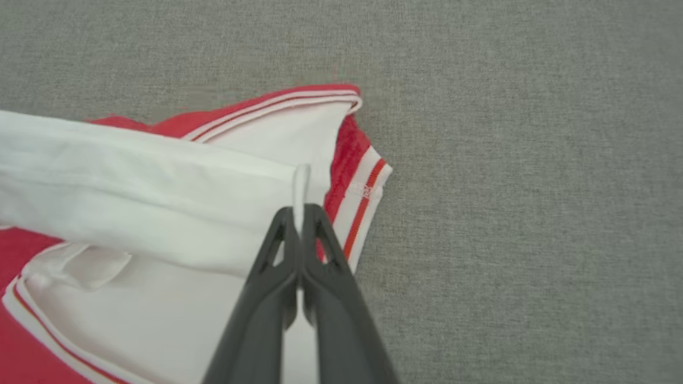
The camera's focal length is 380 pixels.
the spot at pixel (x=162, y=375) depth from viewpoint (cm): 14.1
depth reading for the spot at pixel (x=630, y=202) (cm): 19.0
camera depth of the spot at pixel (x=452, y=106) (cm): 20.2
